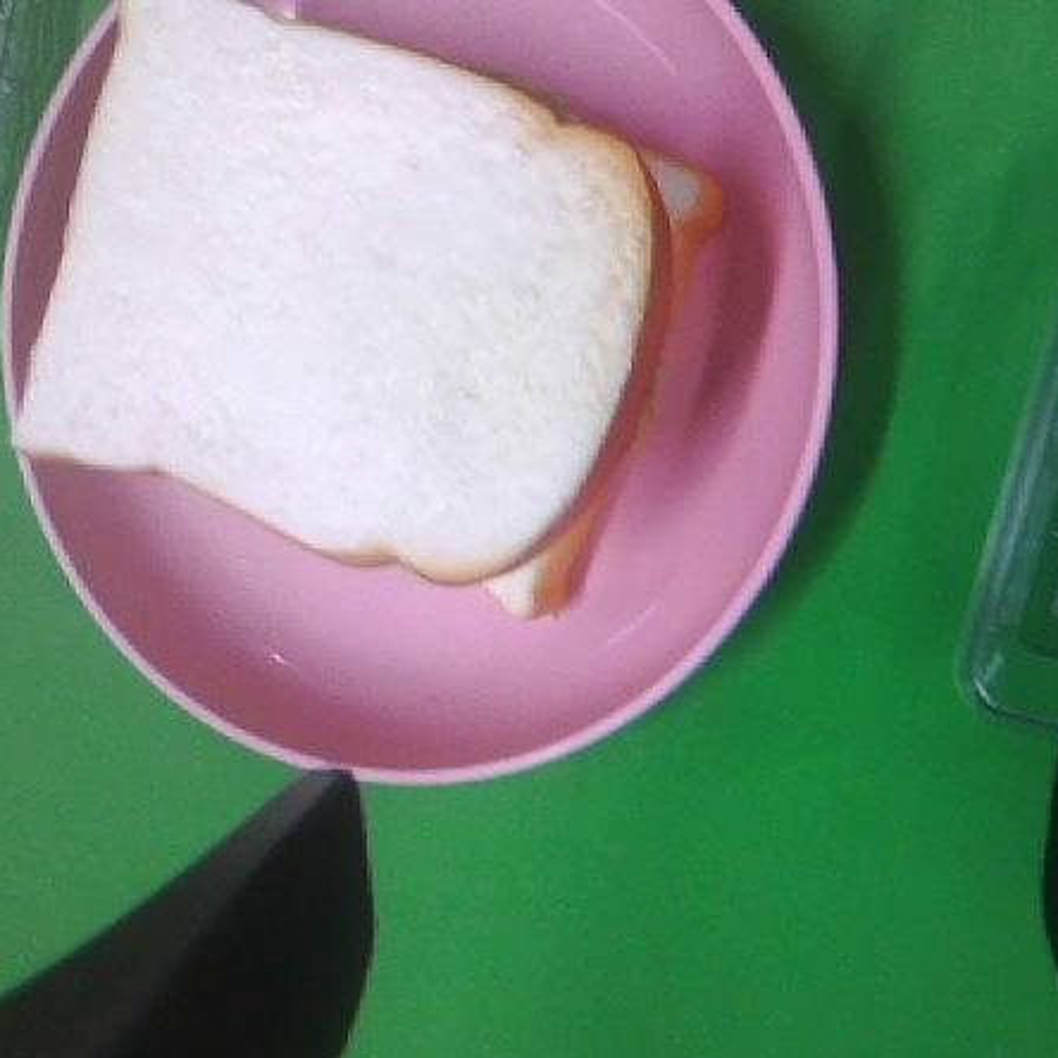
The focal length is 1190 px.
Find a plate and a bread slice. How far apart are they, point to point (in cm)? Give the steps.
Plate: pixel (380, 673), depth ≈ 29.8 cm
Bread slice: pixel (358, 303), depth ≈ 24.3 cm
Offset across the image ≈ 8.2 cm
Depth offset = 29.8 − 24.3 = 5.5 cm
Straight-line distance = √(offset across the image² + depth offset²) = √(8.2² + 5.5²) = 9.9 cm
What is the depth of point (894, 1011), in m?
0.28
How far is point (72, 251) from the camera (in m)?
0.26
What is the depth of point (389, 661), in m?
0.30
